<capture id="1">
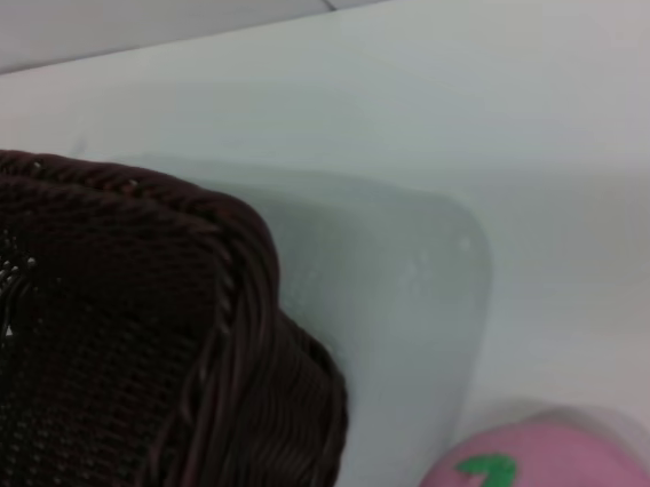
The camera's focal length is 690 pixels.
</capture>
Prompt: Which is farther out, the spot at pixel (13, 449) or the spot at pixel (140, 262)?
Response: Between the spot at pixel (13, 449) and the spot at pixel (140, 262), the object deeper in the scene is the spot at pixel (13, 449).

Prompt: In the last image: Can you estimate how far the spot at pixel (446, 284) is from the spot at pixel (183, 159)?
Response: From the spot at pixel (183, 159) to the spot at pixel (446, 284) it is 0.193 m.

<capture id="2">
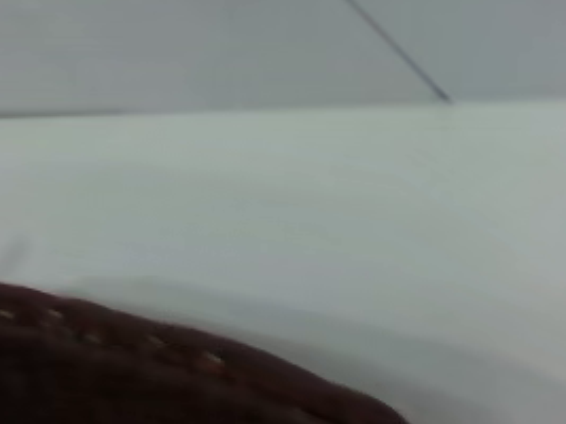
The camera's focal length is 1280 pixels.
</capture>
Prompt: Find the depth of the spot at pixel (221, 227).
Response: The z-distance from the camera to the spot at pixel (221, 227) is 0.496 m.

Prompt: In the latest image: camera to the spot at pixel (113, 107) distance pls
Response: The distance between the lens and the spot at pixel (113, 107) is 0.572 m.

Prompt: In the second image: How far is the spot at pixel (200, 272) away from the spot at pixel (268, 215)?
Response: The 3D distance between the spot at pixel (200, 272) and the spot at pixel (268, 215) comes to 0.034 m.

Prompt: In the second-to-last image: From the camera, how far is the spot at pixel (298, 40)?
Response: The photo places the spot at pixel (298, 40) at a depth of 0.363 m.

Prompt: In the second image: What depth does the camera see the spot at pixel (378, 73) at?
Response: The camera depth at the spot at pixel (378, 73) is 0.453 m.

